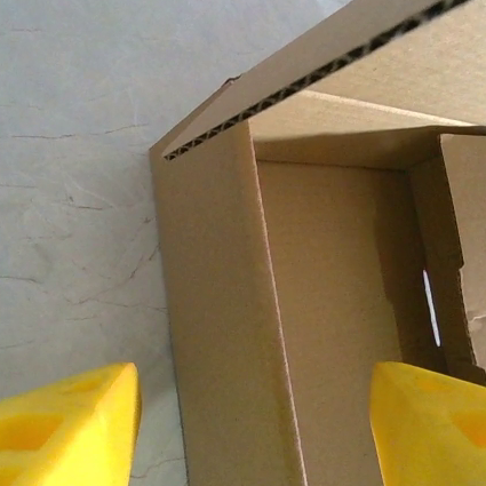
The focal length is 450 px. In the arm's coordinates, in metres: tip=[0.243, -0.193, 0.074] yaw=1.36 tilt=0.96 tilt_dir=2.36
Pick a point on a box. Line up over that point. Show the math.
Box: pixel (342, 181)
Where the gripper would land: (137, 378)
Gap right in the picture: about 0.081 m
Gap up in the picture: about 0.079 m
Picture right, in the arm's axes = (cos(yaw), sin(yaw)) = (cos(1.36), sin(1.36)) = (0.209, 0.978)
Picture up, in the arm's axes = (-sin(yaw), cos(yaw)) = (-0.978, 0.209)
Move = gap right * picture right + gap up * picture up = 0.081 * (0.209, 0.978) + 0.079 * (-0.978, 0.209) = (-0.060, 0.096) m
Goal = tip + move = (0.243, -0.193) + (-0.060, 0.096) = (0.183, -0.097) m
Length of the move = sqrt((-0.060)^2 + 0.096^2) = 0.113 m
Lined up to begin with (within 0.02 m)? 0.113 >= 0.02, so no
